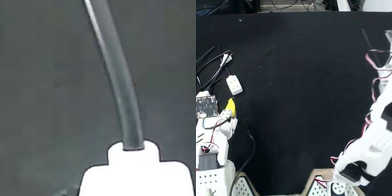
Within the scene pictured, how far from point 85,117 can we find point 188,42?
0.050 m

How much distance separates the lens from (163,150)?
0.597ft

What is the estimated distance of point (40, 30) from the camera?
17.7cm

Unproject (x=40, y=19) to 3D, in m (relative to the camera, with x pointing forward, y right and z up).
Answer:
(0.177, -0.021, 0.029)

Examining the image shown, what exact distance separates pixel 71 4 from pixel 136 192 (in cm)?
8.9

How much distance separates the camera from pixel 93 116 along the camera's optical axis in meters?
0.181

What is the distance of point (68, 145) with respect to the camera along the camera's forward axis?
0.599ft

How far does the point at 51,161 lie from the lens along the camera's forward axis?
7.21 inches

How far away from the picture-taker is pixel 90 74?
7.04 inches

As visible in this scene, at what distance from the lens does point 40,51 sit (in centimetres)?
17.8

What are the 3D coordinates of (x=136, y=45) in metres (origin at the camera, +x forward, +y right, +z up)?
(0.177, 0.015, 0.021)

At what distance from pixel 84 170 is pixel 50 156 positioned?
0.015 metres

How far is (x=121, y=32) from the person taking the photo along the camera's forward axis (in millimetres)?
177

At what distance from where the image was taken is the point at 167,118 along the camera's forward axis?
181 mm

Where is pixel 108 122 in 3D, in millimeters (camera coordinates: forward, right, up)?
(181, 4, -10)
